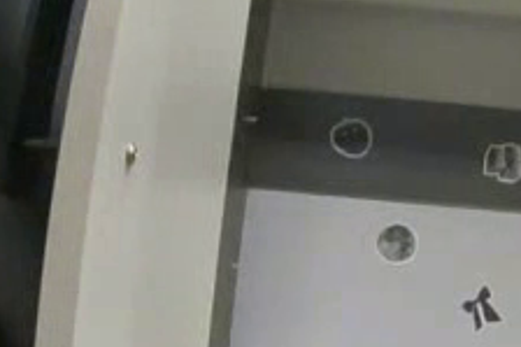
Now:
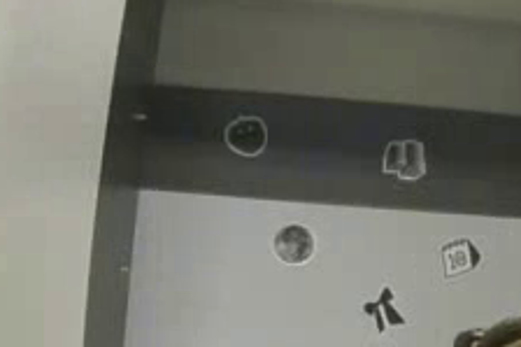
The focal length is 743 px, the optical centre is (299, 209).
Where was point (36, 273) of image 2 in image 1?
[177, 272]
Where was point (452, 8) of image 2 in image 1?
out of view
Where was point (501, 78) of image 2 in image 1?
out of view
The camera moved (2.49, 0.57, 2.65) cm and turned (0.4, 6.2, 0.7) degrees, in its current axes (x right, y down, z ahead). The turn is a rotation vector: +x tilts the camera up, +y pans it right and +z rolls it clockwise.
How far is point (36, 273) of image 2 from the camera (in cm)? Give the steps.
Match in image 1: (177, 272)
Lens distortion: too large to triangulate
Depth ≈ 34.4 cm
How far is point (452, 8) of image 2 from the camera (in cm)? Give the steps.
Match in image 1: out of view, so can't triangulate
Depth ≈ 75.0 cm
